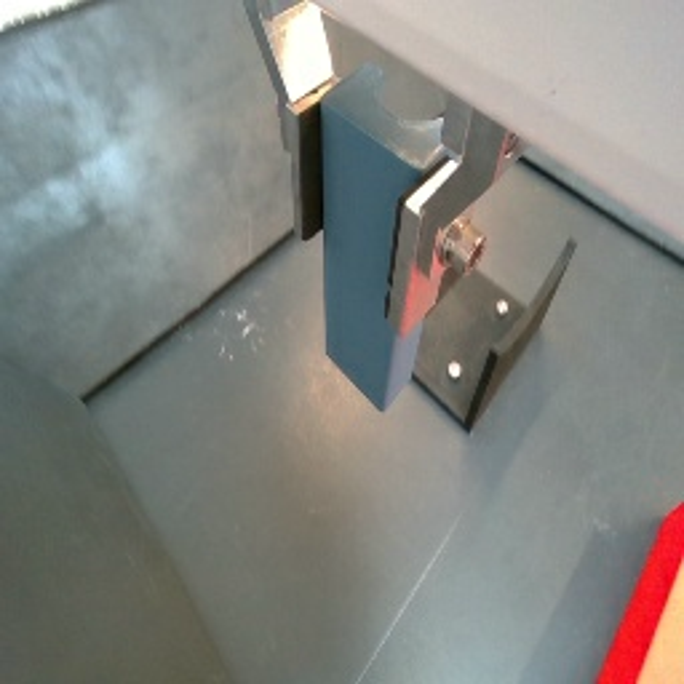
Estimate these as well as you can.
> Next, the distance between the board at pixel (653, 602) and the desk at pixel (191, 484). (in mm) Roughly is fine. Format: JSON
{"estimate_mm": 295}
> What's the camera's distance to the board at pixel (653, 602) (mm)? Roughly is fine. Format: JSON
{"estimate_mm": 238}
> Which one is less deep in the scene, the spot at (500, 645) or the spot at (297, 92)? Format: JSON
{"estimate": "spot at (297, 92)"}
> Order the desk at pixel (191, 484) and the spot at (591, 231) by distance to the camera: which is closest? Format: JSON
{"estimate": "desk at pixel (191, 484)"}
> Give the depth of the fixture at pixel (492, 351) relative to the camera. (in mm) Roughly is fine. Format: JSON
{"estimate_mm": 272}
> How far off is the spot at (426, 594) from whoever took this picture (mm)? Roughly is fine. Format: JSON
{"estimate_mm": 269}
